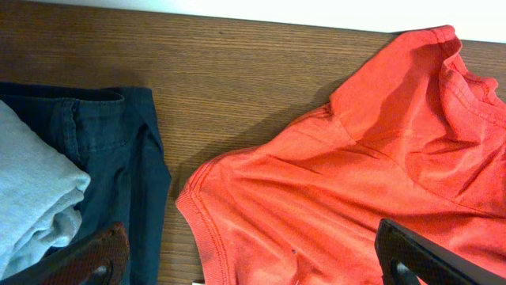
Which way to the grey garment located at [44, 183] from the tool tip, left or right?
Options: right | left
left
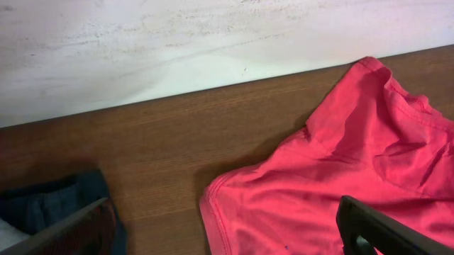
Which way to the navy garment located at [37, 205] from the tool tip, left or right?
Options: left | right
left
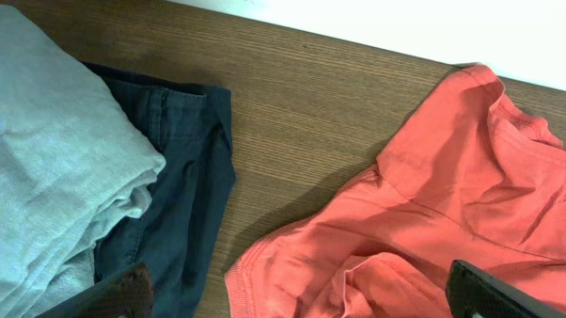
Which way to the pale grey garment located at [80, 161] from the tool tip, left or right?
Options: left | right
left
